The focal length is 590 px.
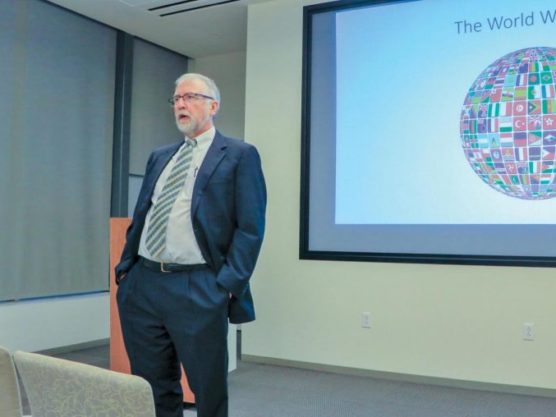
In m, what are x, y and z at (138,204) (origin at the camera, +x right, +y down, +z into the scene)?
(-0.51, -0.01, 2.17)

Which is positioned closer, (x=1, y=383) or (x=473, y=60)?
(x=1, y=383)

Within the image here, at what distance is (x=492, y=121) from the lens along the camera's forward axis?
3.81 m

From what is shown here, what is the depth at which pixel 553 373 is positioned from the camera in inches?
143

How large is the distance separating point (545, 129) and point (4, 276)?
3.93 metres

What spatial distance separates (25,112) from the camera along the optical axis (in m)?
4.63

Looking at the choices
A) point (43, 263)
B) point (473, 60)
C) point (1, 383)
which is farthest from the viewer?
point (43, 263)

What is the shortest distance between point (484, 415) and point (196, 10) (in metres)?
3.68

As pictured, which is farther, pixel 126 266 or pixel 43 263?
pixel 43 263

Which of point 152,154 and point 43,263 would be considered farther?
point 43,263

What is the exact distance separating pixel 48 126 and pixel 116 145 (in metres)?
0.73

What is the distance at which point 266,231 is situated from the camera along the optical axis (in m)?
4.63

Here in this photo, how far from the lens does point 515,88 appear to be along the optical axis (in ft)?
12.3

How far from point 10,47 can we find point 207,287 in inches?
138

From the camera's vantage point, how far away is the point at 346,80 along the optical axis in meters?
4.35

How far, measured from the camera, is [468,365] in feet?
12.7

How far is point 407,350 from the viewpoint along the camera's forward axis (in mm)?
4052

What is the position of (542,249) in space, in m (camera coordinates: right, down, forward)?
(1.67, 0.26, 3.68)

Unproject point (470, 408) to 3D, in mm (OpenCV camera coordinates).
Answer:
(1118, 1158, 3395)

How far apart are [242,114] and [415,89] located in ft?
7.81

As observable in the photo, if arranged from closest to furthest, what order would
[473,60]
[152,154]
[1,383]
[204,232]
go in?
[1,383]
[204,232]
[152,154]
[473,60]

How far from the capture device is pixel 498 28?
387 centimetres

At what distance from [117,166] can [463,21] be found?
3.20 m
